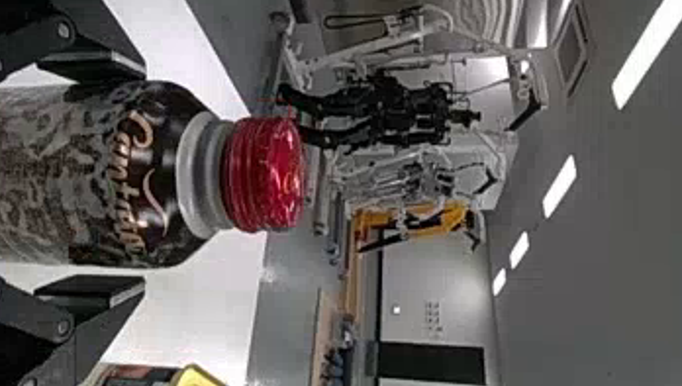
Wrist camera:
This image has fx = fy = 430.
Q: Say the depth of the spot at pixel (134, 34). I need it in centimetres. Number only.
A: 27.4
Q: Depth to the upright red-capped bottle seen at (271, 177), please. I need it in centimetres. Number only. Not visible? Then just say none.
A: 13.9
